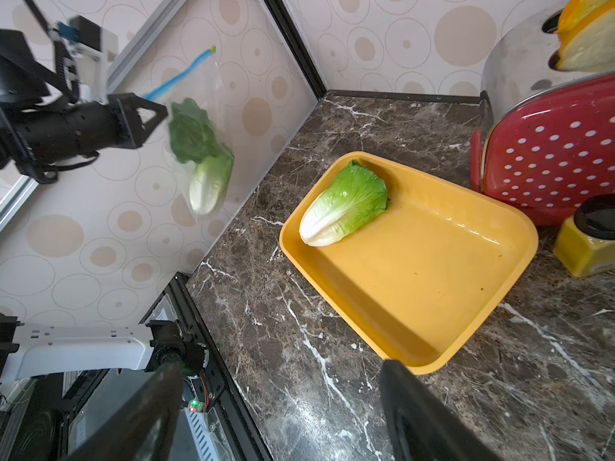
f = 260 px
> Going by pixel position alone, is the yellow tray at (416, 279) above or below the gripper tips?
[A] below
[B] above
B
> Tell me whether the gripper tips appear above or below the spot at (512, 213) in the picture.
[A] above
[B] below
B
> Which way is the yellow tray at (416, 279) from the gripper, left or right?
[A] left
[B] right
B
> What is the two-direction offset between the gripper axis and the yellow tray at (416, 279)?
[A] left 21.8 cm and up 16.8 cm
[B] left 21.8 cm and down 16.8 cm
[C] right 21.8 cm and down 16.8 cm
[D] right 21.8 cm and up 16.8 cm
C
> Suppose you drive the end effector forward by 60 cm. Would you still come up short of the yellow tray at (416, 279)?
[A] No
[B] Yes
A
